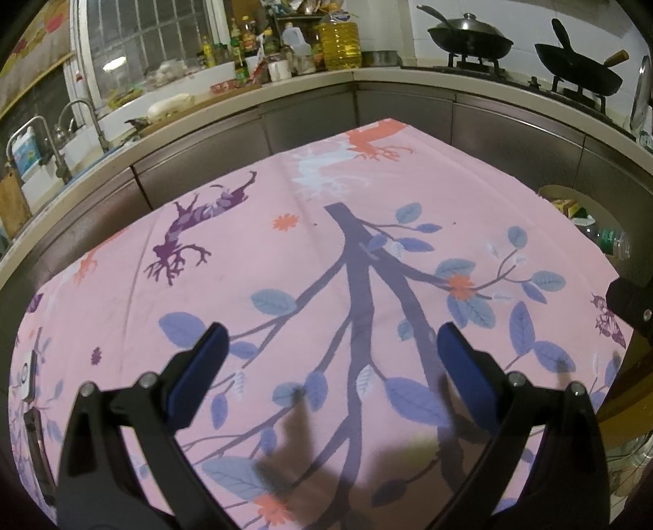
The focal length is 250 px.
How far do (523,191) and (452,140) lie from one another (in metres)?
0.425

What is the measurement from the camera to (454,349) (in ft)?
0.316

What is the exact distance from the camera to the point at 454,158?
357mm

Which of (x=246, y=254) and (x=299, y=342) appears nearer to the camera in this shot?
(x=299, y=342)

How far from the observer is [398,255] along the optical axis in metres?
0.244

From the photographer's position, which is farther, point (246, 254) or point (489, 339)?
point (246, 254)

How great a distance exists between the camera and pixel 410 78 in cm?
57.7

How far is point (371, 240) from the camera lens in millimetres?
262

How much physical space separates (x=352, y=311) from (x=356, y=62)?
116.5 cm

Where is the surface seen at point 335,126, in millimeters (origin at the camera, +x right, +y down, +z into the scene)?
(30, -487, 803)

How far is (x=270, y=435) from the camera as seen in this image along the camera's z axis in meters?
0.146

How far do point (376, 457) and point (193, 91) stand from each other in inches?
50.45

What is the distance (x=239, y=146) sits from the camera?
0.629 meters

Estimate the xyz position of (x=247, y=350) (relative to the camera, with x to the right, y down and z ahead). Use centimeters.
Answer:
(-6.5, 7.1, 19.6)

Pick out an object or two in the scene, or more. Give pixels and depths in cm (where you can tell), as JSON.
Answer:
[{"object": "sink tap", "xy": [100, 133]}, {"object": "pink floral tablecloth", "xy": [328, 228], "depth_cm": 28.5}]

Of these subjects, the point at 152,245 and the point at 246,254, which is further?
the point at 152,245

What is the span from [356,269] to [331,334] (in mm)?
71

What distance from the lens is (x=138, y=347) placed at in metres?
0.205
